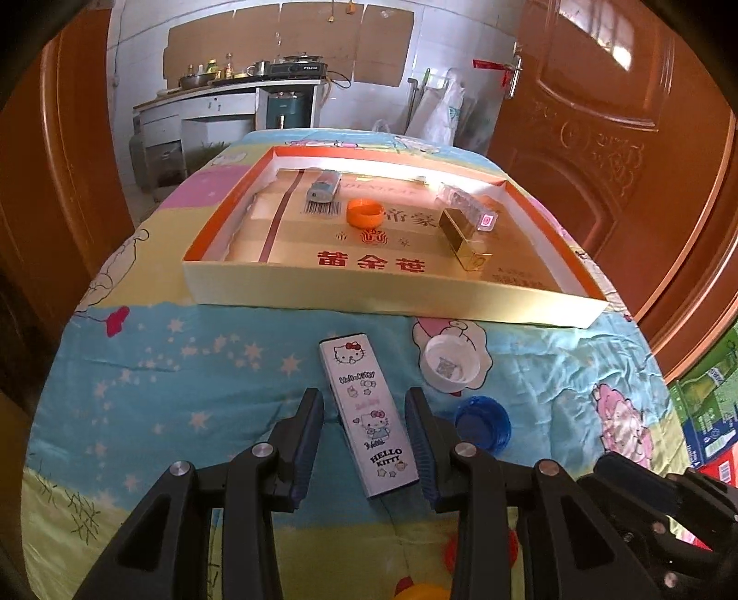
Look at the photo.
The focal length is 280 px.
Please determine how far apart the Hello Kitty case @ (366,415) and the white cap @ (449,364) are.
5.3 centimeters.
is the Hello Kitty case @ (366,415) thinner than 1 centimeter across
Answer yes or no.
No.
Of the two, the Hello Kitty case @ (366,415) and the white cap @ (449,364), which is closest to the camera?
The Hello Kitty case.
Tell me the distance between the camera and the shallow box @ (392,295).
15.3 centimeters.
